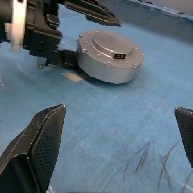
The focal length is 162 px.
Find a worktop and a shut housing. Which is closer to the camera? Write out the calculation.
Worktop: pixel (144, 131), depth: about 16.8 cm
Shut housing: pixel (110, 56), depth: about 20.6 cm
Comparison: 16.8 < 20.6
Closer: worktop
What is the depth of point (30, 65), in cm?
23.4
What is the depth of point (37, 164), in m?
0.064
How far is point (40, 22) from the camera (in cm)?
15.3
